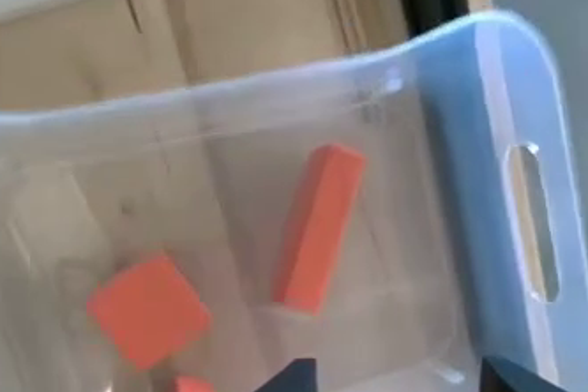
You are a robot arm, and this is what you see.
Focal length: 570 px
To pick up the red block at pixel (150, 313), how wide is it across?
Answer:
30mm.
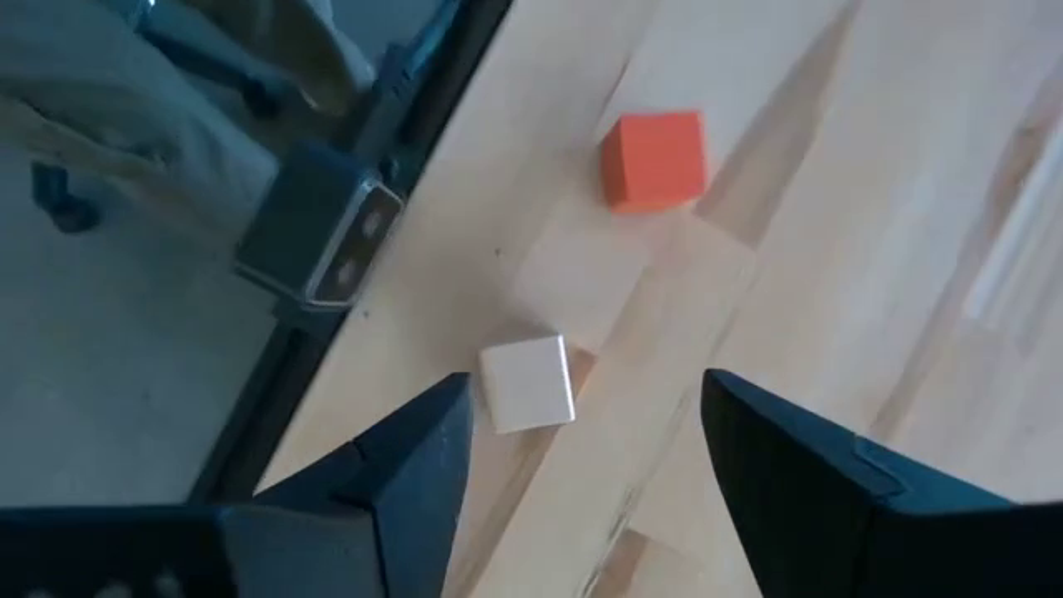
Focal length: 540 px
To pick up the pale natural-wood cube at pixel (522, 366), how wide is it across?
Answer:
29mm.
